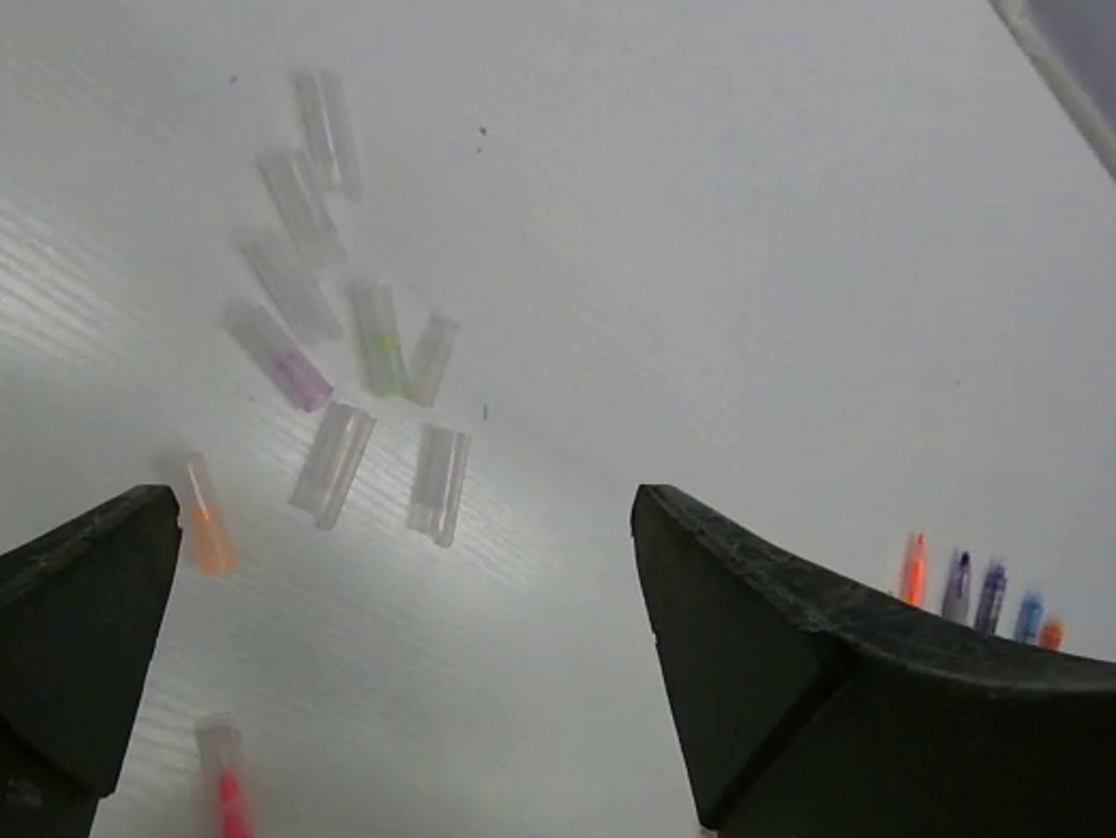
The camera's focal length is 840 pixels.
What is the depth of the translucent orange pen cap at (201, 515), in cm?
28.5
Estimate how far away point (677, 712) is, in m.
0.127
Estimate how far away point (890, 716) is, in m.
0.068
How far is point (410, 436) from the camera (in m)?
0.309
